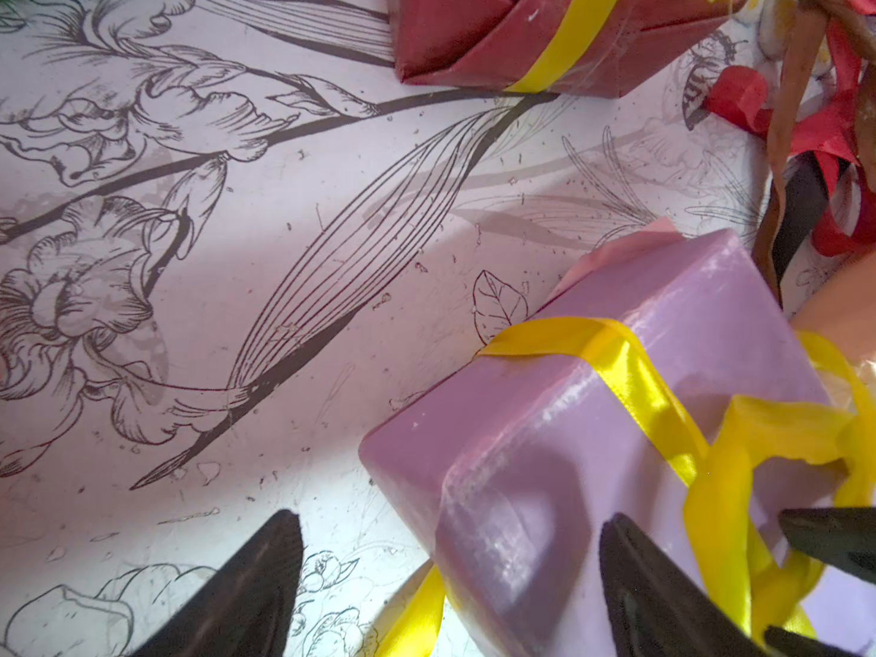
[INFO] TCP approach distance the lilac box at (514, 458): 1.0 cm
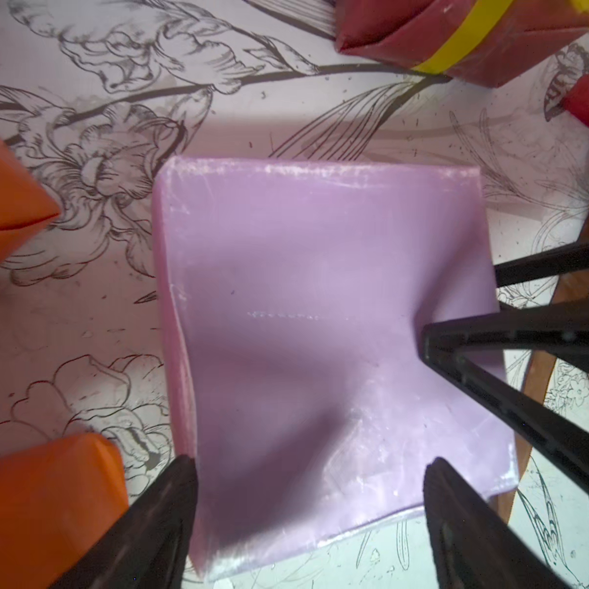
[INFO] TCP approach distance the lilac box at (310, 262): 4.6 cm
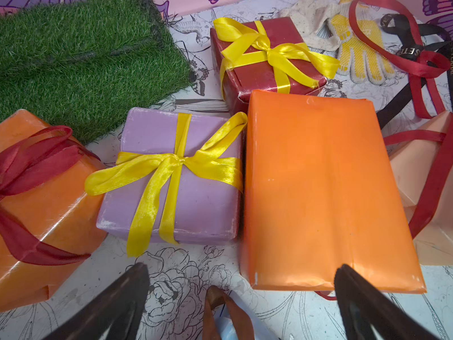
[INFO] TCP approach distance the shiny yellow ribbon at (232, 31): 24.4 cm
